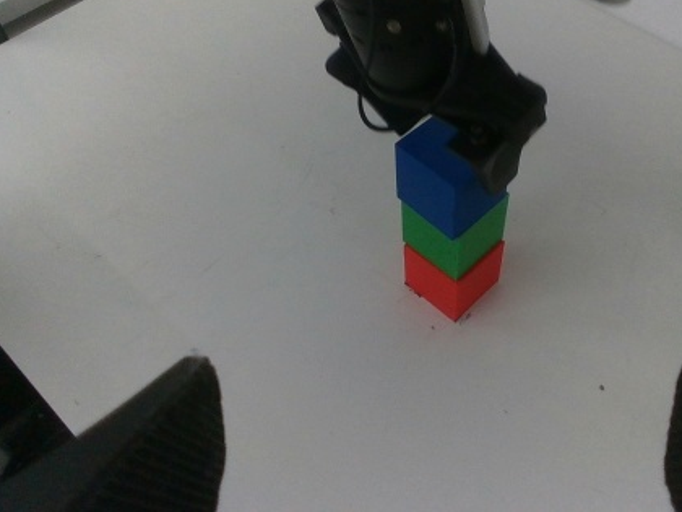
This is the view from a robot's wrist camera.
Q1. I need to line up with the green cube. How far sideways? Roughly is fine.
A1. right: 23 mm

Q2. How far in front of the end effector tip, along its axis, is the green cube? Roughly is fine.
A2. 326 mm

